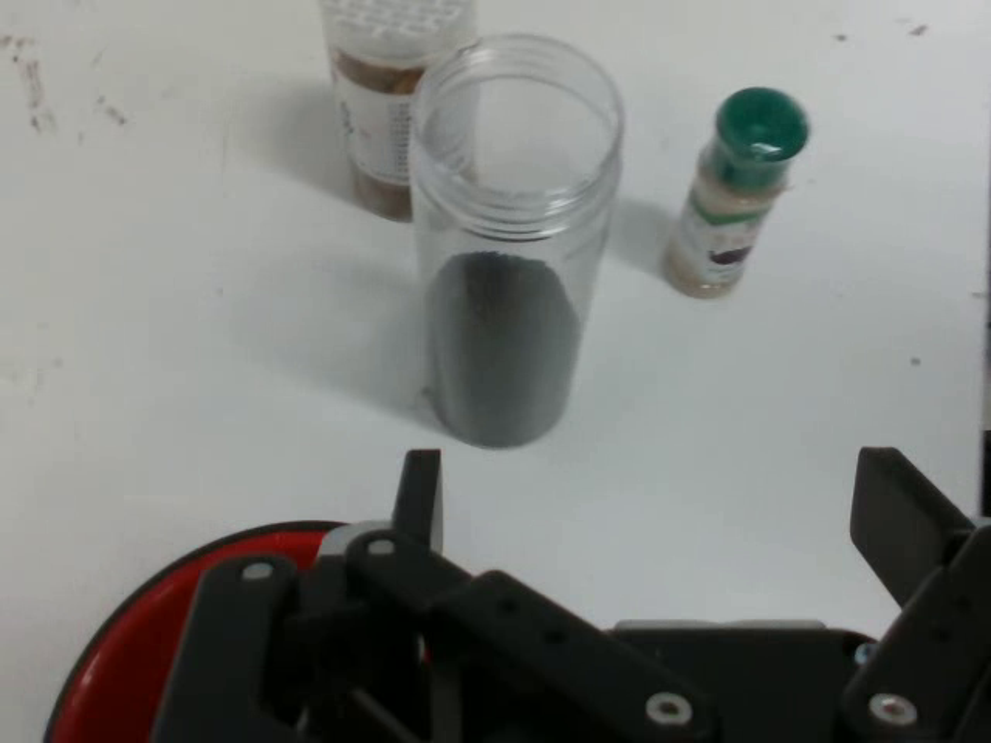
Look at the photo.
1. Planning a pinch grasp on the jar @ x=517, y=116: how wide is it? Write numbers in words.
six centimetres
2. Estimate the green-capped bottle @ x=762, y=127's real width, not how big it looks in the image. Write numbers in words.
three centimetres
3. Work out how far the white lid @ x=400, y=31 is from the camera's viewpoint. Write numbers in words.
thirty-six centimetres
